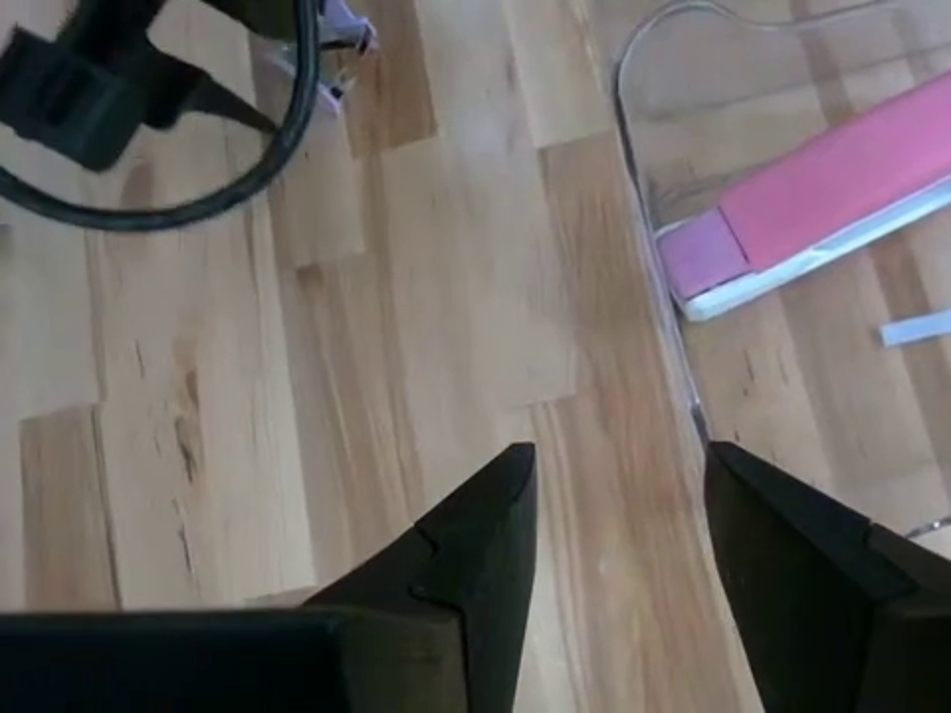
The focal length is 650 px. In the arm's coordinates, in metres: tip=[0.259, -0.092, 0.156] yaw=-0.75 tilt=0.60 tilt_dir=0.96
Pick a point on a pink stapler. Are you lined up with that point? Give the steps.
Pink stapler: at (934, 145)
Where the gripper would land if lowered vertically: (632, 495)
Gap right in the picture ~ 0.104 m
Gap up in the picture ~ 0.112 m
Picture right, in the arm's axes = (cos(yaw), sin(yaw)) = (cos(-0.75), sin(-0.75)) = (0.732, -0.682)
Picture up, in the arm's axes = (-sin(yaw), cos(yaw)) = (0.682, 0.732)
Move = gap right * picture right + gap up * picture up = 0.104 * (0.732, -0.682) + 0.112 * (0.682, 0.732) = (0.153, 0.011) m
Target = tip + move = (0.259, -0.092) + (0.153, 0.011) = (0.412, -0.081) m
Length of the move = sqrt(0.153**2 + 0.011**2) = 0.153 m
Lined up (within 0.02 m)? 0.153 >= 0.02, so no
